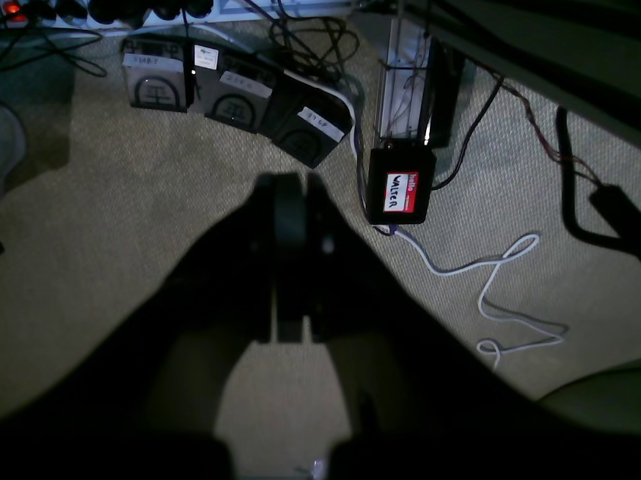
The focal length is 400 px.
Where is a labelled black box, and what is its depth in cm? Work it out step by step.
Position in the image: (401, 186)
Edge pixels: (369, 182), (430, 187)
Size in the image = sqrt((430 - 369)^2 + (187 - 182)^2) = 61 px
True size ≈ 11.0 cm
Depth = focal length * true size / size in the image = 400 * 11.0 / 61 = 72.1 cm
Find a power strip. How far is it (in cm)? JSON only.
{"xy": [75, 22], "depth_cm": 58.2}
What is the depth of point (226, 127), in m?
0.744
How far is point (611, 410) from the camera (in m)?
0.991
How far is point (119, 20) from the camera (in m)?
0.562
